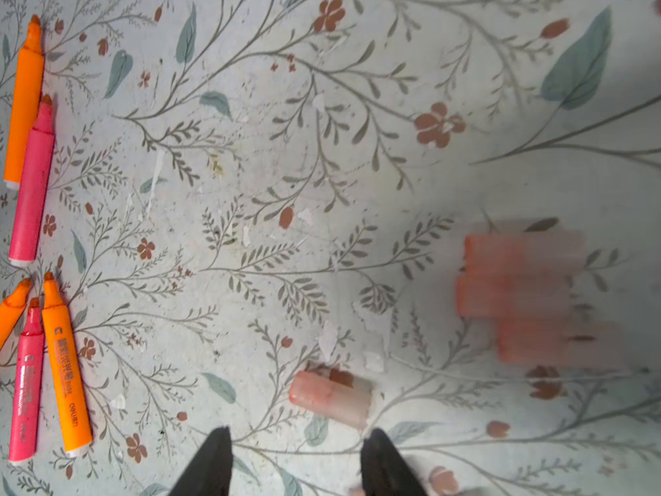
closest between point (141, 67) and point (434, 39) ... Point (434, 39).
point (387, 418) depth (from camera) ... 6.0 in.
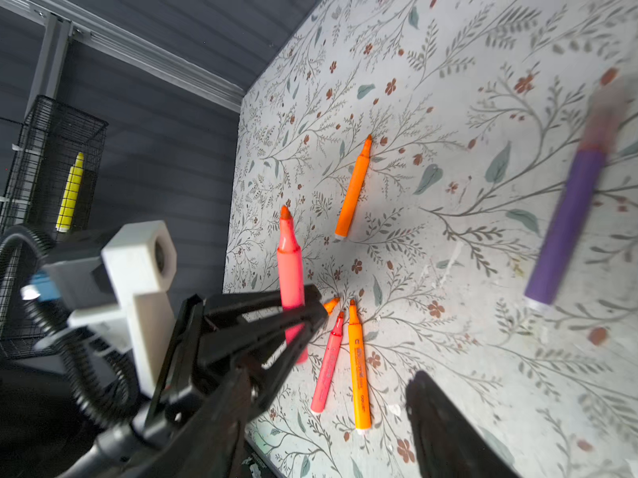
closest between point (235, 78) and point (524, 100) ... Point (524, 100).
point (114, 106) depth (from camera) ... 24.0 in.
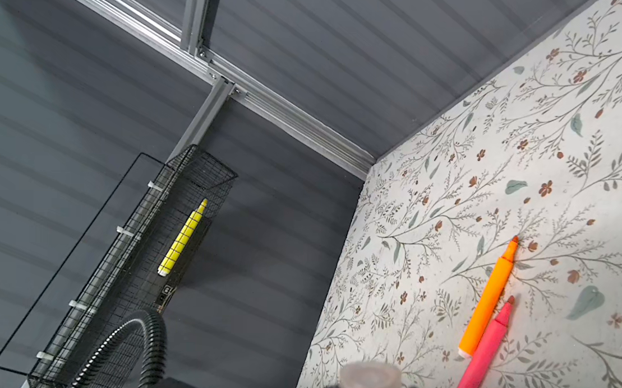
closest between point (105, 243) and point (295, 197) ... Point (105, 243).
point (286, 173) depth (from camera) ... 34.4 in.
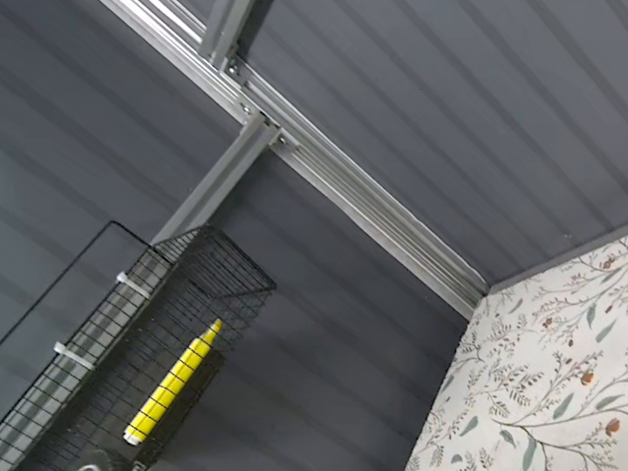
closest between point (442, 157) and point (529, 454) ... Point (529, 454).
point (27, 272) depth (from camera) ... 27.4 in.
